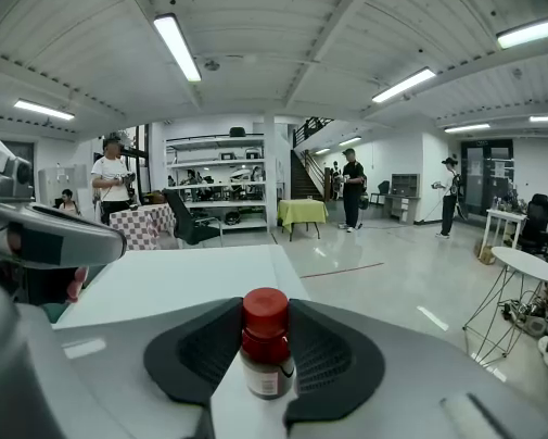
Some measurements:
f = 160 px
> How far away from the viewer does the hall at <355, 184> sit? Use a full sentence.
In camera coordinates, the hall at <355, 184> has a depth of 3.14m.
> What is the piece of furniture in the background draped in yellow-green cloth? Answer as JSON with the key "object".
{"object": "table"}
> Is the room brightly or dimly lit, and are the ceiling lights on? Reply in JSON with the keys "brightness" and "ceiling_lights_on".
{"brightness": "bright", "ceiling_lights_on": true}
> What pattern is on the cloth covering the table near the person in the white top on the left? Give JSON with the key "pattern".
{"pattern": "checkered"}
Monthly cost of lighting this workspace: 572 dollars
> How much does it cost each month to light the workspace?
572 dollars
> From where this photo was taken, how far away is point <169, 236>? Use a full sentence.
From where the picture was taken, point <169, 236> is about 2.10m away.
